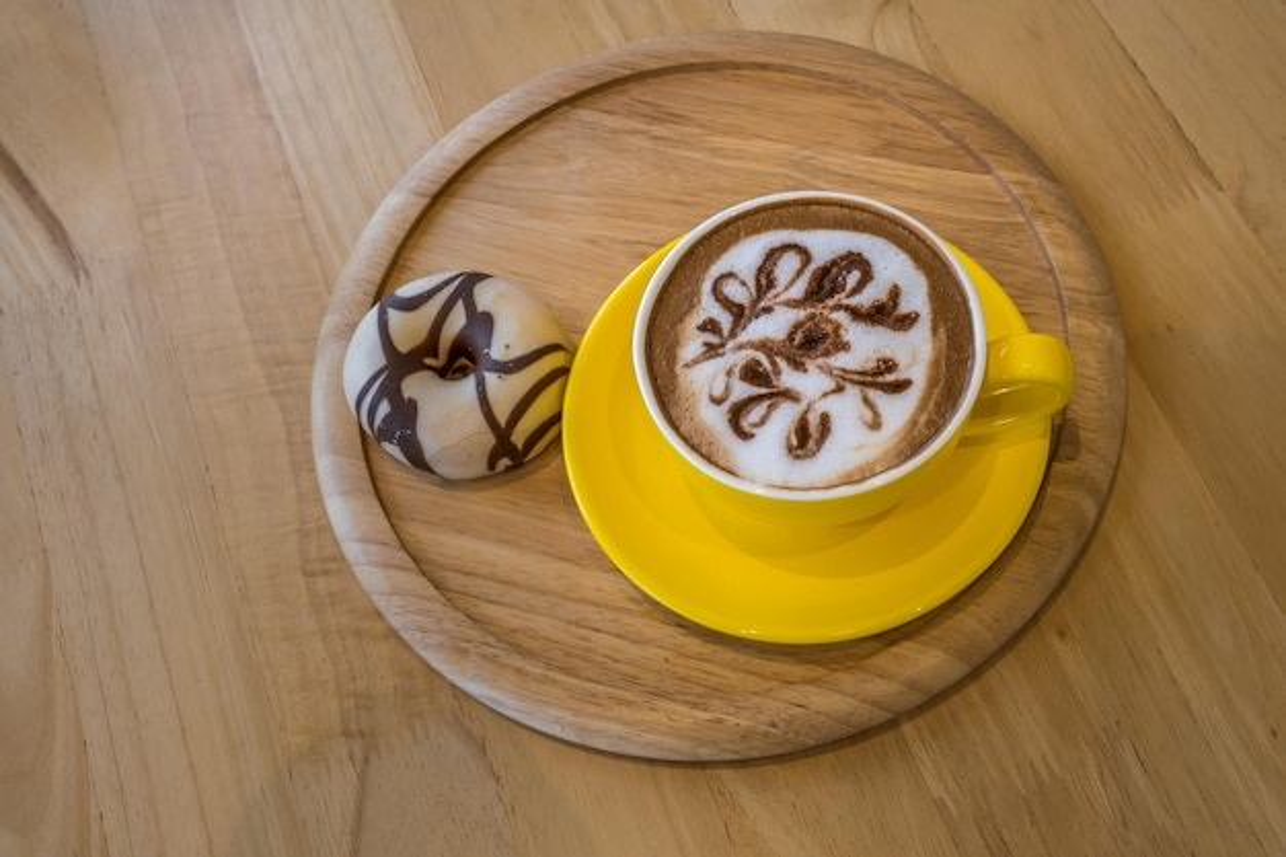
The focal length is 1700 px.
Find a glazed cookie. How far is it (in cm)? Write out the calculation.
Position in the image: (459, 375)
Opposite edges: (344, 368), (565, 379)
Size in pixels = sqrt((565 - 344)^2 + (379 - 368)^2) = 221 px
Physical size: about 7.0 cm
Distance from the camera = focal length * physical size / size in pixels = 1700 * 7.0 / 221 = 53.8 cm
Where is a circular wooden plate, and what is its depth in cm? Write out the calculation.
Position in the image: (572, 249)
Opposite edges: (467, 687), (923, 77)
Size in pixels = sqrt((923 - 467)^2 + (687 - 77)^2) = 762 px
Physical size: about 24.7 cm
Distance from the camera = focal length * physical size / size in pixels = 1700 * 24.7 / 762 = 55.1 cm
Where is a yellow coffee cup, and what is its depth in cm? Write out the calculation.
Position in the image: (826, 356)
Opposite edges: (633, 344), (1073, 377)
Size in pixels = sqrt((1073 - 633)^2 + (377 - 344)^2) = 441 px
Physical size: about 12.9 cm
Distance from the camera = focal length * physical size / size in pixels = 1700 * 12.9 / 441 = 49.7 cm
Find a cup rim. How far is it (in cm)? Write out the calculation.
Position in the image: (828, 490)
Opposite edges: (631, 350), (985, 358)
Size in pixels = sqrt((985 - 631)^2 + (358 - 350)^2) = 354 px
Physical size: about 9.9 cm
Distance from the camera = focal length * physical size / size in pixels = 1700 * 9.9 / 354 = 47.5 cm
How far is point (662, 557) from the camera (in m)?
0.52
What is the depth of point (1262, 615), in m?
0.52
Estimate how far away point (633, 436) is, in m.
0.54
